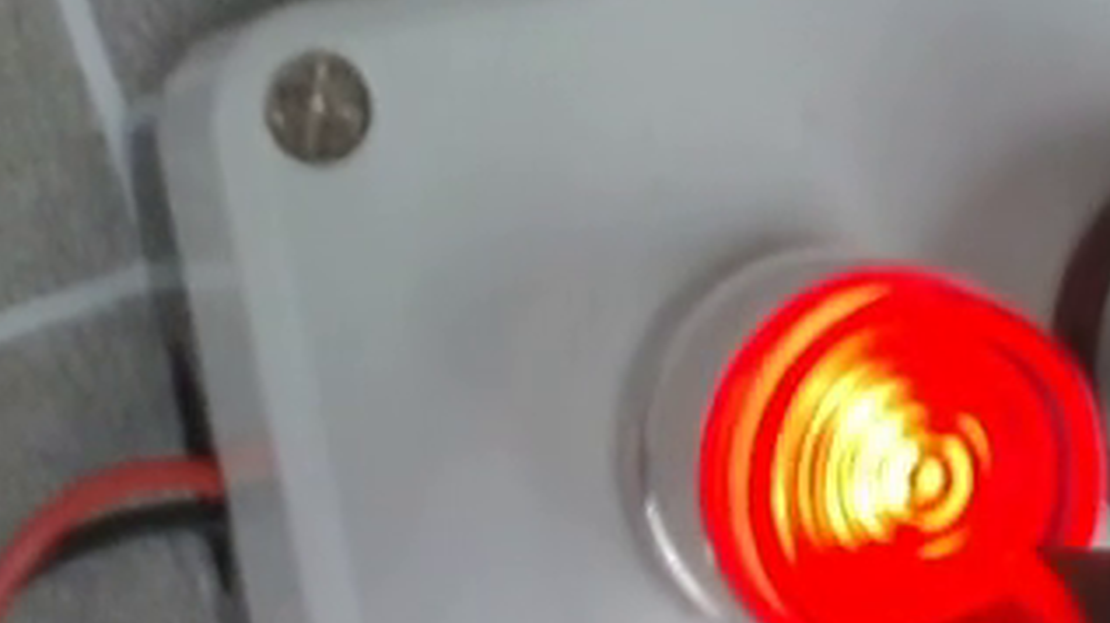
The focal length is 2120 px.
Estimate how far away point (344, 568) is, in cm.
13.9
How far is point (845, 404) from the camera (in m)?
0.127
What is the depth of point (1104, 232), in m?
0.144
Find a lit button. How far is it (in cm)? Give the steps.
Location: (891, 467)
Edges: (754, 613), (1028, 323)
Apparent size = √((1028 − 754)² + (613 − 323)²) = 399 px
Actual size ≈ 2.4 cm
Distance = focal length × actual size ÷ apparent size = 2120 × 2.4 ÷ 399 = 12.8 cm
